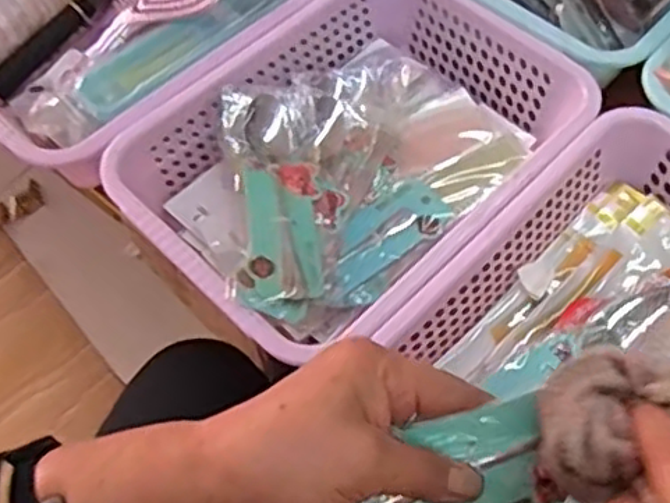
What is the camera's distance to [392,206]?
62.2 cm

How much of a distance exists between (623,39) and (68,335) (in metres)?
0.829

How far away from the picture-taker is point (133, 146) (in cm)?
60.4

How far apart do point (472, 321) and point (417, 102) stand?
20.5cm

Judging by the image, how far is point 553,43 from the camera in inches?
25.57

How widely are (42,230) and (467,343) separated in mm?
821

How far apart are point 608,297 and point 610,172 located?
118mm

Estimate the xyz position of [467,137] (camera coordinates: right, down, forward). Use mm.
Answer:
(111, -96, 669)

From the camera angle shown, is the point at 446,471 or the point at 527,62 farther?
the point at 527,62

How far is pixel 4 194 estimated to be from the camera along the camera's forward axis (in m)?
1.257

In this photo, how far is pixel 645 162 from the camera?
0.618m

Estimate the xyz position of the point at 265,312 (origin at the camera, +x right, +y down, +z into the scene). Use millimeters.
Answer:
(-46, 41, 536)

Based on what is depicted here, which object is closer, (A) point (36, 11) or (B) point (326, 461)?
(B) point (326, 461)

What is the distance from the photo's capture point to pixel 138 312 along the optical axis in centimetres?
117.6

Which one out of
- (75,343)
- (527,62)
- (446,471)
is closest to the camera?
(446,471)

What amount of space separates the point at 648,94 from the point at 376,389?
40.8 cm

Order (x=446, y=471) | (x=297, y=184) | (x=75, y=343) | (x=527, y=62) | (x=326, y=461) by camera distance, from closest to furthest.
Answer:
(x=326, y=461) → (x=446, y=471) → (x=297, y=184) → (x=527, y=62) → (x=75, y=343)

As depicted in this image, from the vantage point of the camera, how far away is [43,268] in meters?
1.182

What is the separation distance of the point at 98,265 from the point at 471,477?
0.926 metres

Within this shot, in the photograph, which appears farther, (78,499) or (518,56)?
(518,56)

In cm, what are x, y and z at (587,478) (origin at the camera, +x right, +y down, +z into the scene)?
(10.5, 9.4, 33.2)

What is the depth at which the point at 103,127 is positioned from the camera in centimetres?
61.2

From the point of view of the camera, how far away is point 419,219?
0.622 meters
